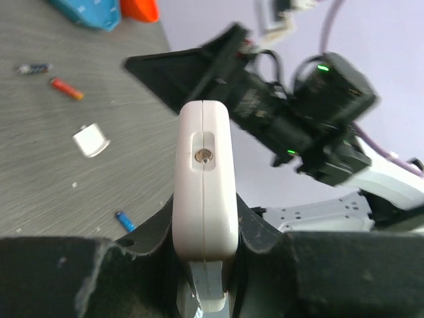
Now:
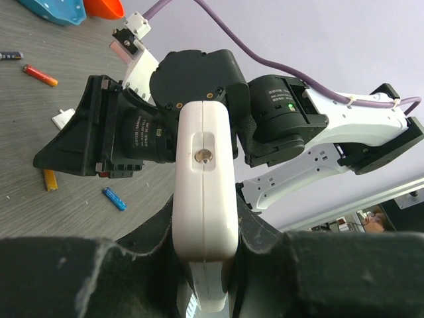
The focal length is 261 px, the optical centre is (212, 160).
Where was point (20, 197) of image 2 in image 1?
[30, 229]
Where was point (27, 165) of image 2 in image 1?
[42, 192]
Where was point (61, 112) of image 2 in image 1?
[82, 128]
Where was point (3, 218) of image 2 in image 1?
hidden
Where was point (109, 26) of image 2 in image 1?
[141, 28]
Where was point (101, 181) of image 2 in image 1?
[115, 204]
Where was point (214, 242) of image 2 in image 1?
moved
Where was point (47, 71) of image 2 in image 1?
[73, 82]
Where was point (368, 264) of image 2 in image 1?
on the gripper
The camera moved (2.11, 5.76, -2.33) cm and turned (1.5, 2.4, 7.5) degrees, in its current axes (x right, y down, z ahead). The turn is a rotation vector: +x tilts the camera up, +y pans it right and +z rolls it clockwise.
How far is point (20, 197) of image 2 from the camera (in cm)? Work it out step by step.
Match in image 1: (30, 229)
Lens distortion: small
With the camera's turn undone = (30, 229) rotated by (-1.5, -2.4, -7.5) degrees = (23, 263)
Parallax in y = 263 − 197 = 66 px
Pixels from centre = 263 − 160 = 103 px
Depth = (focal length × move down − pixels from centre × move ahead) / parallax = (261 × 5.76 − 103 × (-2.33)) / 66 = (1503.36 − (-239.99)) / 66 = 1743.35 / 66 = 26.4 cm
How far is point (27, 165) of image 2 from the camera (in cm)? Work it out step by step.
Match in image 1: (42, 192)
Lens distortion: small
With the camera's turn undone = (42, 192) rotated by (-1.5, -2.4, -7.5) degrees = (31, 223)
Parallax in y = 223 − 165 = 58 px
Pixels from centre = 223 − 160 = 63 px
Depth = (focal length × move down − pixels from centre × move ahead) / parallax = (261 × 5.76 − 63 × (-2.33)) / 58 = (1503.36 − (-146.79)) / 58 = 1650.15 / 58 = 28.5 cm
